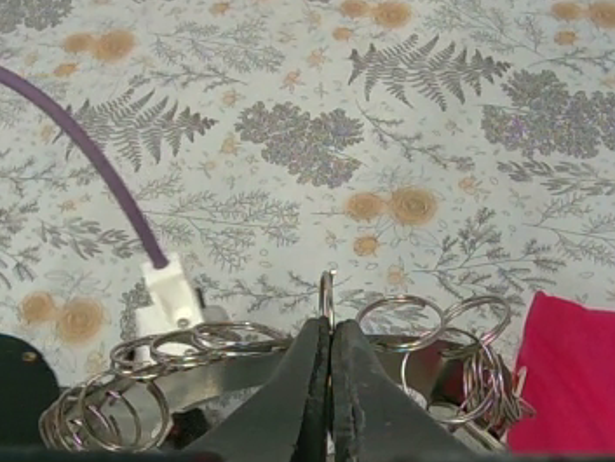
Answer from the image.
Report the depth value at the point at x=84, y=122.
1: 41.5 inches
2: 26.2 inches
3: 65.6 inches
2: 26.2 inches
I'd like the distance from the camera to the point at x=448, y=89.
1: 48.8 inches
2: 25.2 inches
2: 25.2 inches
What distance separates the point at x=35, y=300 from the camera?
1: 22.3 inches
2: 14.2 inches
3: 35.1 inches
1: 22.3 inches
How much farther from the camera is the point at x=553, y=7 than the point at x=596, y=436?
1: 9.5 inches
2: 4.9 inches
1: 9.5 inches
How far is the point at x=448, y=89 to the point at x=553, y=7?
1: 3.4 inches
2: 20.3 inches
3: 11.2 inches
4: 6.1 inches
4: 6.1 inches
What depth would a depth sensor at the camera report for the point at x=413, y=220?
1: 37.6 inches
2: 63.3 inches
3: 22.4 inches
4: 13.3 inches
3: 22.4 inches
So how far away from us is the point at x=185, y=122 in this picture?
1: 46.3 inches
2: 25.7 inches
2: 25.7 inches
